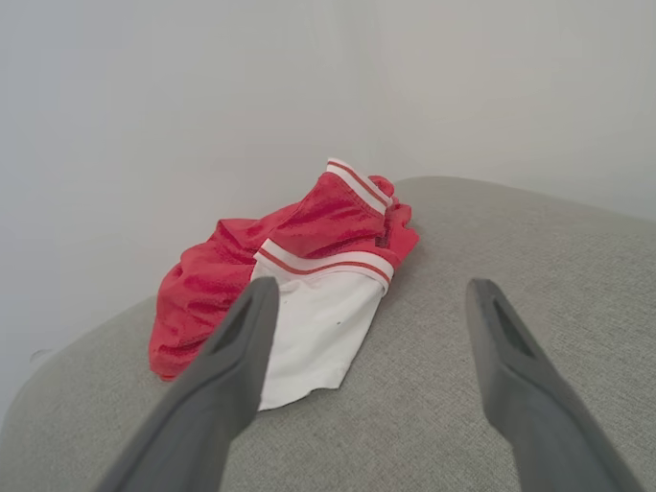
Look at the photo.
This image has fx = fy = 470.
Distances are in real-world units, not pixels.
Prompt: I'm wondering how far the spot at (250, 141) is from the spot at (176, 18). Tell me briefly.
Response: Roughly 24.5 cm.

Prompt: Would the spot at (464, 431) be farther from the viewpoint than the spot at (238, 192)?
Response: no

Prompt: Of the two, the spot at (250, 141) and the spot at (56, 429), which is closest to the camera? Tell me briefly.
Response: Going with the spot at (56, 429).

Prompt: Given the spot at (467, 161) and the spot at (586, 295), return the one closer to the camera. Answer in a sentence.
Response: It's the spot at (586, 295).

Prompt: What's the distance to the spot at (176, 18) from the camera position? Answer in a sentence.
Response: It's roughly 76.6 cm from the lens.

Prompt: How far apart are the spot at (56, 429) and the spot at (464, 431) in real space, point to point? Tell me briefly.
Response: About 27.8 cm, straight-line.

